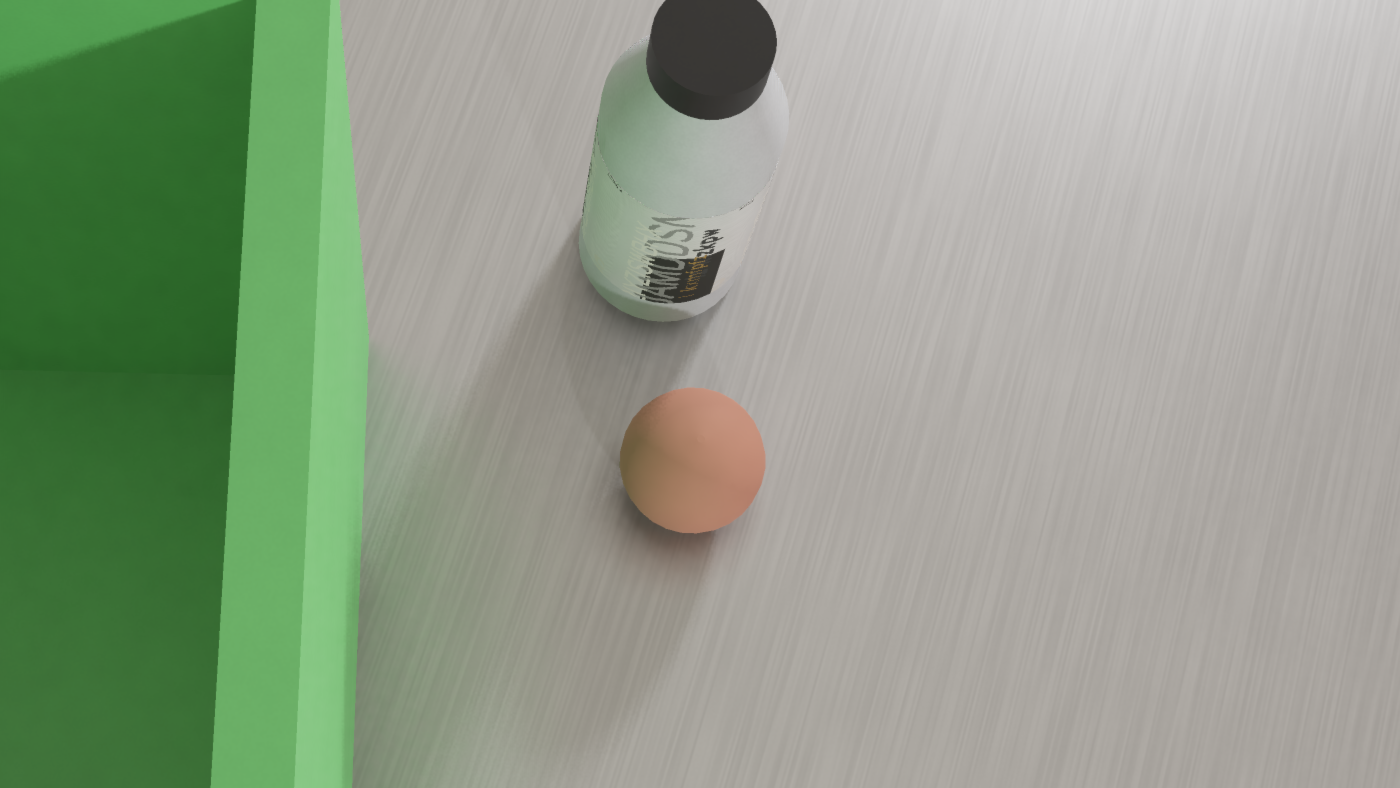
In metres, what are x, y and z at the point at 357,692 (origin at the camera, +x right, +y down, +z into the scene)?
(-0.092, 0.080, 0.573)

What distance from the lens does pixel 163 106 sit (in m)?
0.434

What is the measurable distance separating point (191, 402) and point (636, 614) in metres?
0.136

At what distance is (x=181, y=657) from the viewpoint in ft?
1.861

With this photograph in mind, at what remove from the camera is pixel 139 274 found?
52.1cm

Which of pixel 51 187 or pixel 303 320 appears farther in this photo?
pixel 51 187

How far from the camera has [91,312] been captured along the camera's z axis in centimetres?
54.5

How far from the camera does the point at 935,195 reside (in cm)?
64.0

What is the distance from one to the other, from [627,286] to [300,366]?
0.234 meters

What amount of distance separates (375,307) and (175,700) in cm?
12.3

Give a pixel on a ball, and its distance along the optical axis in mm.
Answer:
(692, 460), 563 mm

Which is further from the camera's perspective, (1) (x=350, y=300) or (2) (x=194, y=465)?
(2) (x=194, y=465)

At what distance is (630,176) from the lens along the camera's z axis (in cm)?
53.6

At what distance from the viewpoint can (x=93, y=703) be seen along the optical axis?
561 mm

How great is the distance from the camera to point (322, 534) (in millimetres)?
408

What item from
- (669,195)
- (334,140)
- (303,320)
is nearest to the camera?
(303,320)

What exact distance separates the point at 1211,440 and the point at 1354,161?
10.6 centimetres

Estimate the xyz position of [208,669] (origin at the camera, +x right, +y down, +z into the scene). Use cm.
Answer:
(-13.1, 7.3, 56.7)
